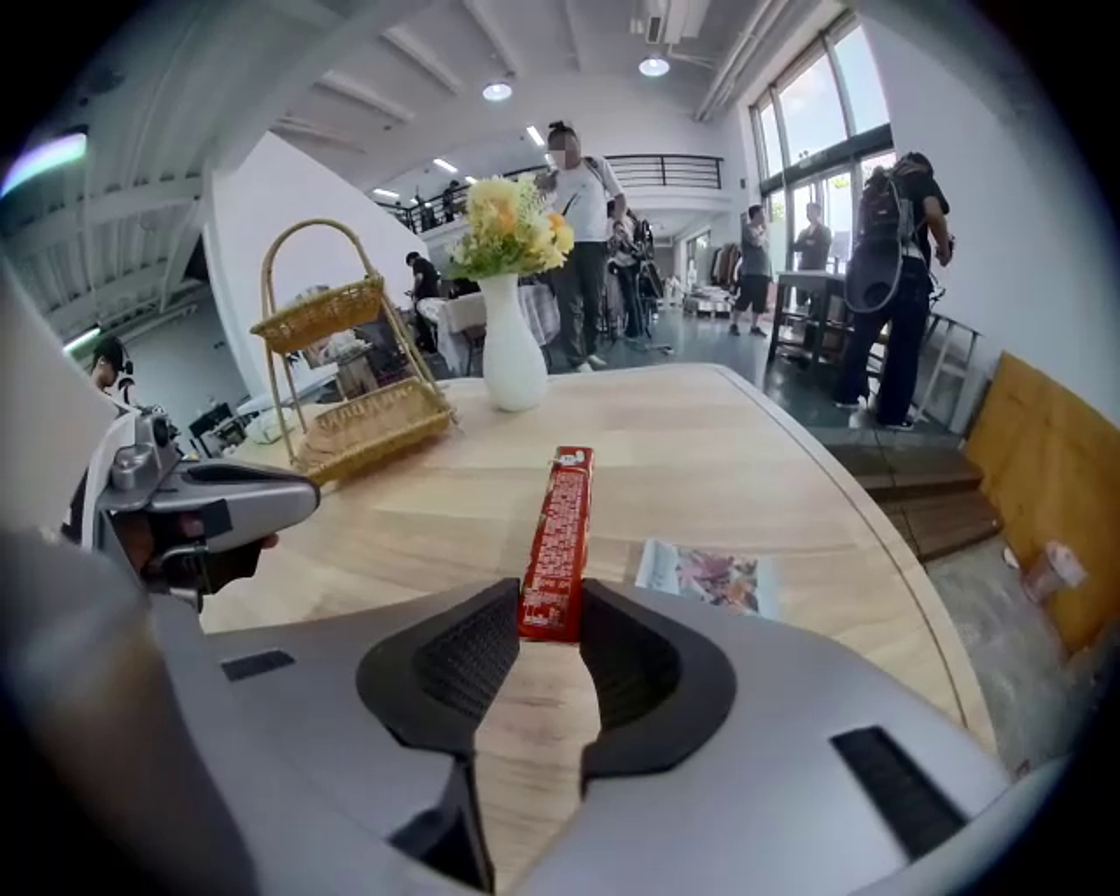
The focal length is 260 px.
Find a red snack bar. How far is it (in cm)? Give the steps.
Location: (557, 524)
Edges: (532, 541), (586, 547)
Span in pixels = √((586 − 532)² + (547 − 541)²) = 54 px
Real span ≈ 2.5 cm
Distance from the camera = focal length × real span ÷ span in pixels = 260 × 2.5 ÷ 54 = 12.0 cm
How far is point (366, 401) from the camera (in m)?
0.429
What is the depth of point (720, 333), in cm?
284.7
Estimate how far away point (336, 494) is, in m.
0.284
